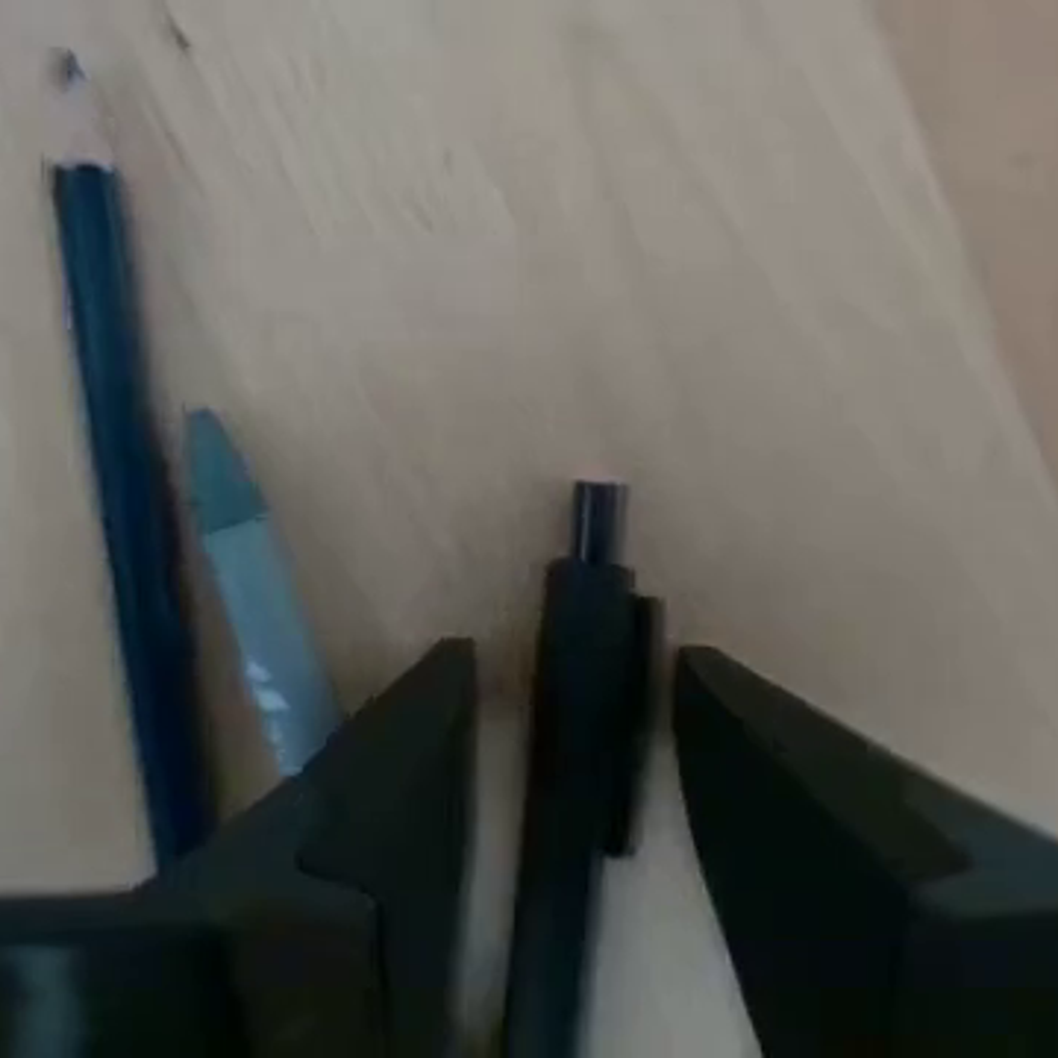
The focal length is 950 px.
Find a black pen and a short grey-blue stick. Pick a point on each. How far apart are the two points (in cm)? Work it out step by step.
Black pen: at (580, 662), depth ≈ 10.3 cm
Short grey-blue stick: at (245, 603), depth ≈ 10.4 cm
Gap across the image ≈ 3.7 cm
Depth gap = 10.4 − 10.3 = 0.1 cm
Total distance = √(gap across the image² + depth gap²) = √(3.7² + 0.1²) = 3.7 cm
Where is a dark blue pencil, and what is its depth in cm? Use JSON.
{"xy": [116, 442], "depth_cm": 10.2}
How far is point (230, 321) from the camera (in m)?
0.105
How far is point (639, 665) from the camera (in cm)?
10.6
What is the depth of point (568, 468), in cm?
10.7
